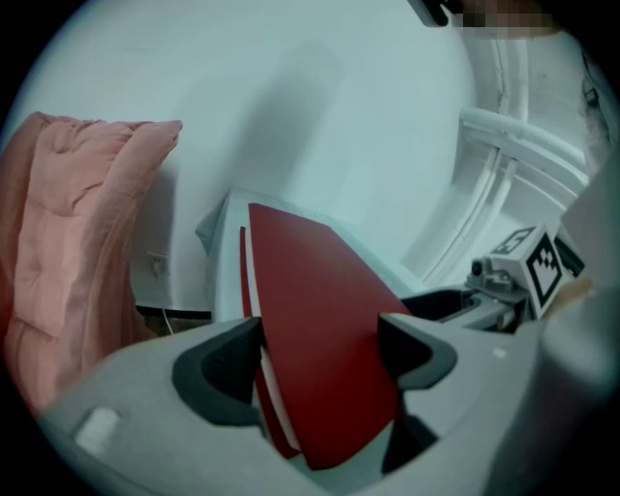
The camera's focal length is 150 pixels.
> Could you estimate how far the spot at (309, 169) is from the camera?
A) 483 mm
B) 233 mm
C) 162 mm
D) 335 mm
A
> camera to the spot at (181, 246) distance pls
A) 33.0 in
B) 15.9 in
B
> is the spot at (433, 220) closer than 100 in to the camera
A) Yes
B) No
A
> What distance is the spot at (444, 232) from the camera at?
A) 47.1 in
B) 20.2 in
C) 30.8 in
A
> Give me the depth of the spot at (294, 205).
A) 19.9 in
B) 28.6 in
A
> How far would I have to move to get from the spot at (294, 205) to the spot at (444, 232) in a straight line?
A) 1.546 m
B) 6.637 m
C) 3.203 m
A
